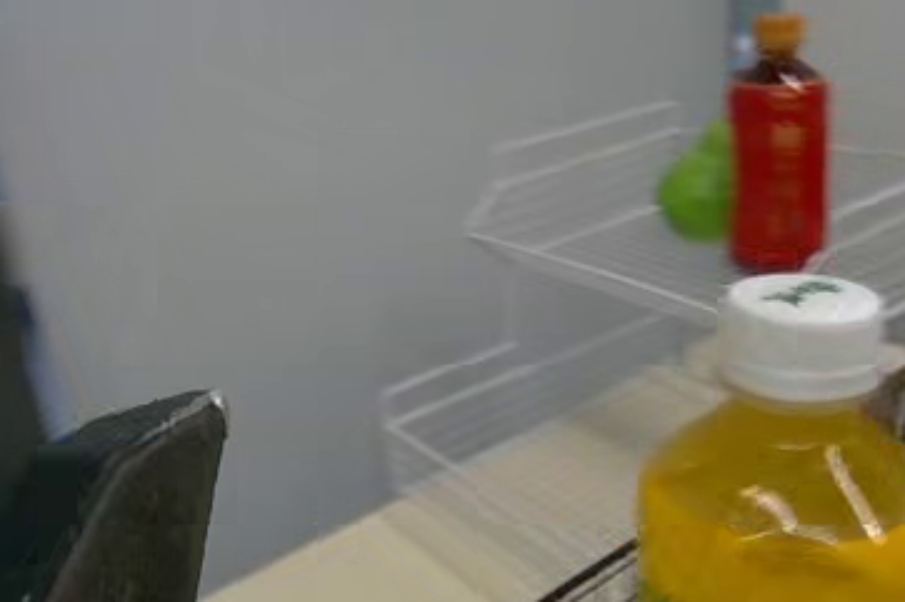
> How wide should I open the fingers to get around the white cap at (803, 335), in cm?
Best guess: 2.9 centimetres.
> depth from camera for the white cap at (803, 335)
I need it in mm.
Roughly 176 millimetres.
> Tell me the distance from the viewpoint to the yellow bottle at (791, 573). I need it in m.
About 0.178 metres from the camera.
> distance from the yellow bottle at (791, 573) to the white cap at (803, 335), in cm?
About 4.3 centimetres apart.
